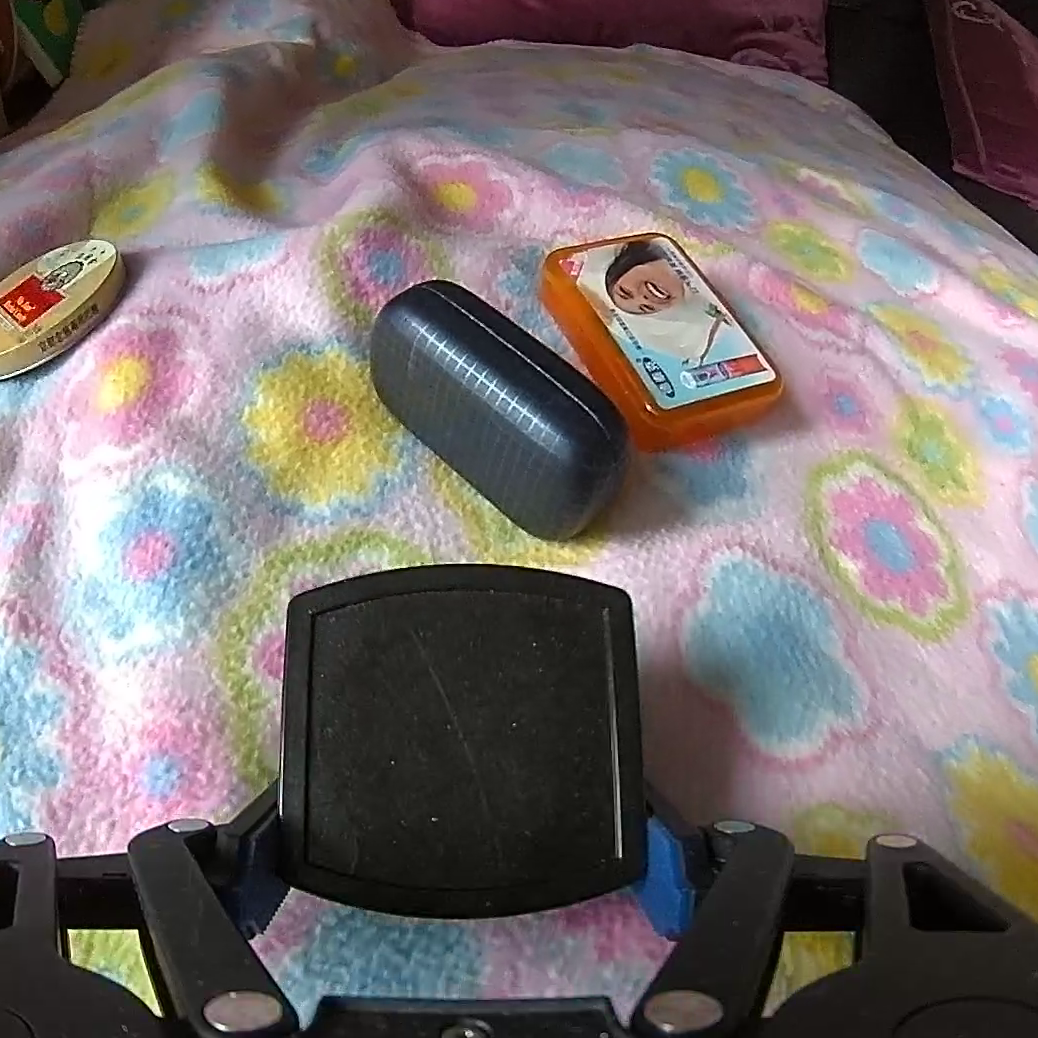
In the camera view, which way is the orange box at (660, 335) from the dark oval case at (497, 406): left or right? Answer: right
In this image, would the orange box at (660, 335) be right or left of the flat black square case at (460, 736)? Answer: right
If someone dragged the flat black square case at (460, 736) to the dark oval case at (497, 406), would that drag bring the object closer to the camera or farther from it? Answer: farther
